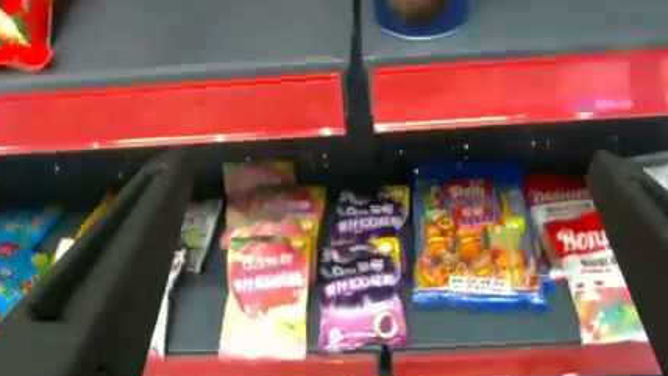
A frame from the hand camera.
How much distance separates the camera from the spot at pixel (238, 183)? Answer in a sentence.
The distance between the lens and the spot at pixel (238, 183) is 81.5 cm.
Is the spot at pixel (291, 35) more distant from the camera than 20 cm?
Yes.
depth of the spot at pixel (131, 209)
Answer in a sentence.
The spot at pixel (131, 209) is at a depth of 10.2 cm.
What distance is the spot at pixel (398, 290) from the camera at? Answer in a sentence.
The estimated depth of the spot at pixel (398, 290) from the camera is 65.4 cm.
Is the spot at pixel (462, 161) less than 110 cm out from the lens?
Yes.
